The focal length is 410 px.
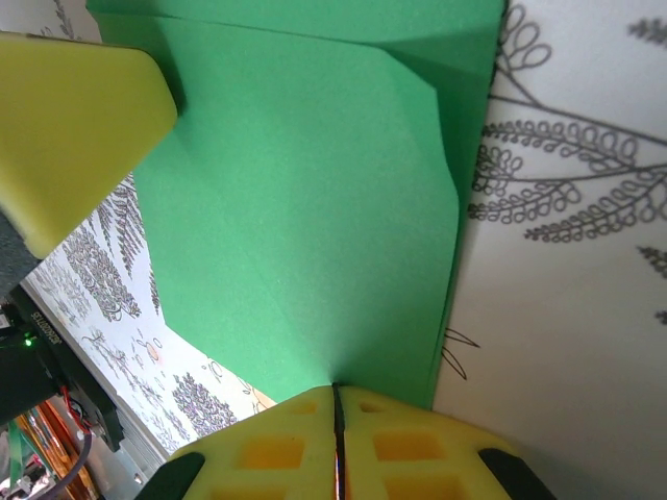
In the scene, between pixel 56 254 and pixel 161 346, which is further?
pixel 56 254

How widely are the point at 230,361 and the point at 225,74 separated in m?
0.084

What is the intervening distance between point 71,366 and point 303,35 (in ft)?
1.122

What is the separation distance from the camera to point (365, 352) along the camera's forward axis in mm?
80

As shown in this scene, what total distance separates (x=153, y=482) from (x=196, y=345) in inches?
3.35

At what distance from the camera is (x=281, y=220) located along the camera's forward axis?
8.1 cm

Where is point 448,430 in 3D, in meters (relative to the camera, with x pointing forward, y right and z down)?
(0.068, 0.019, 0.031)

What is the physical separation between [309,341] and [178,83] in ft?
0.201

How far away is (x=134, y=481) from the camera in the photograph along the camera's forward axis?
350 mm

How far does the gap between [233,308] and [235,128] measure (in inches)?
1.97

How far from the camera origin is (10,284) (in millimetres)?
68

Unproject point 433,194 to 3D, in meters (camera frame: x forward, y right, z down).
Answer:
(0.057, 0.013, -0.008)

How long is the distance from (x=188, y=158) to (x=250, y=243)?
2.5cm

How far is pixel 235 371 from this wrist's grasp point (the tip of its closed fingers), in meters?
0.045

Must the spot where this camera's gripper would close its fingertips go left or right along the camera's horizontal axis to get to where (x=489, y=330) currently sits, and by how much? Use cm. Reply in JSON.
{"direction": "right", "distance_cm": 2.1}

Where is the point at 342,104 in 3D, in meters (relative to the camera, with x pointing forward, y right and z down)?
(0.061, 0.001, -0.022)

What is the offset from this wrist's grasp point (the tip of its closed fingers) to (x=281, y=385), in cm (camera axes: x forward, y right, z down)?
(1.6, -1.6, 0.1)

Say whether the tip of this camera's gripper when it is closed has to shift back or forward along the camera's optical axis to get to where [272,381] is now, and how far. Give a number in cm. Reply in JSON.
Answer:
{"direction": "forward", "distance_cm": 1.8}

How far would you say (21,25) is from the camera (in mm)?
126

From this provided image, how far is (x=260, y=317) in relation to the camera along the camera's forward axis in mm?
101

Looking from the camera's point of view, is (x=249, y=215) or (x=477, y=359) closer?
(x=477, y=359)

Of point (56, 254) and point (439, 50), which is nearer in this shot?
point (439, 50)

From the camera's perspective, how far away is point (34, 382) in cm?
32.1

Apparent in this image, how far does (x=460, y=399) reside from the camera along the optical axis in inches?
2.74

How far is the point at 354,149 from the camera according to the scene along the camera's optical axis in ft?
0.205

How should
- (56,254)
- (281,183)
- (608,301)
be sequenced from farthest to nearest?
(56,254) > (281,183) > (608,301)

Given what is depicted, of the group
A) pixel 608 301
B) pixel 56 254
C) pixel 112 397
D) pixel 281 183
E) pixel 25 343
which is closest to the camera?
pixel 608 301
